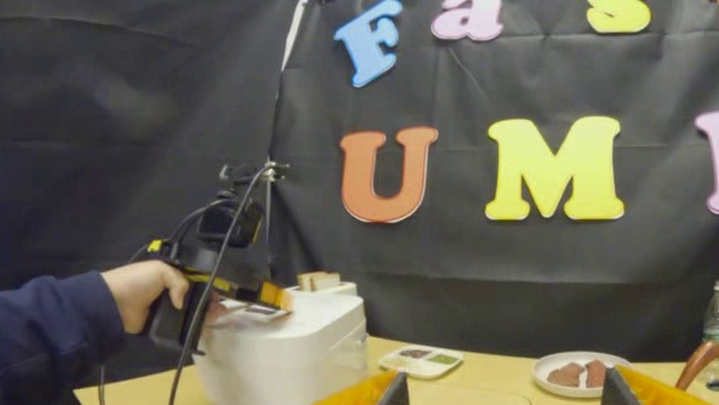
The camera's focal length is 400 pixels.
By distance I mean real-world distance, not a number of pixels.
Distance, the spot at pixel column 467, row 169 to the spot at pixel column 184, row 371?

35.7 in

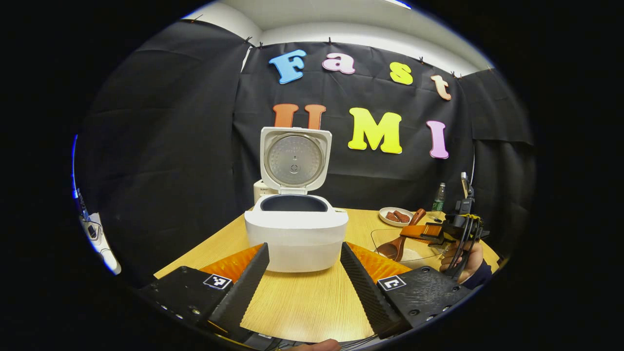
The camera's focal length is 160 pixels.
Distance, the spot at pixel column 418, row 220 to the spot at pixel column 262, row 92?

43.4 in

